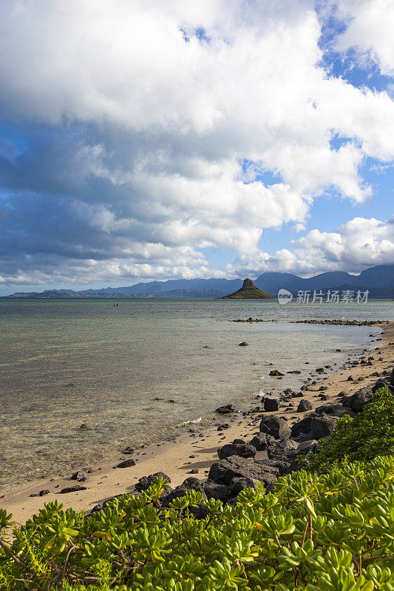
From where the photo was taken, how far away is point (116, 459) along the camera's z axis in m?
9.31

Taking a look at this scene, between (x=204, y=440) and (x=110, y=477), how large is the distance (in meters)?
3.23

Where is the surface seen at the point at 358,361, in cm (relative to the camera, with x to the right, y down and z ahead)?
(1167, 485, 2402)

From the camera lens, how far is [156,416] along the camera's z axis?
41.9 ft

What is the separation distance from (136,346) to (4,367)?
38.8ft

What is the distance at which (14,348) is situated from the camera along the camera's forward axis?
2930 cm

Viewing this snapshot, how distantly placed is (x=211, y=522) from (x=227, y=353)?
2512 cm

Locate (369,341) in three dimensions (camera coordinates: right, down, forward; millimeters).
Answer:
(19227, 5259, 37183)

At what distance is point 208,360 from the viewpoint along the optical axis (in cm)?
2460

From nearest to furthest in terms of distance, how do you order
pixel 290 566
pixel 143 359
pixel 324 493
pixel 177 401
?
pixel 290 566
pixel 324 493
pixel 177 401
pixel 143 359

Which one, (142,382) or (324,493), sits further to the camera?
(142,382)

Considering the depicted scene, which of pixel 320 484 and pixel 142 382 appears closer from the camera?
pixel 320 484

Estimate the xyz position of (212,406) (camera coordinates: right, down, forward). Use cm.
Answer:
(64, 472, 1400)

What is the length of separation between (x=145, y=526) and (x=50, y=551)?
0.69 meters

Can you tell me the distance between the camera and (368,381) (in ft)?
55.4

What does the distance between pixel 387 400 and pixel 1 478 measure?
8.99 metres

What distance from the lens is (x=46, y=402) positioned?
575 inches

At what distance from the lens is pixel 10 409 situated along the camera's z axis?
44.5ft

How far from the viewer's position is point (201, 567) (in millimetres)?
1966

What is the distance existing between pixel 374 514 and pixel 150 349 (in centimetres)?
2820

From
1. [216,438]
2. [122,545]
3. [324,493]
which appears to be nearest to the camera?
[122,545]

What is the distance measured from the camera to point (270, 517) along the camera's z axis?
7.77 ft

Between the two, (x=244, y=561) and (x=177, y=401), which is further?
(x=177, y=401)
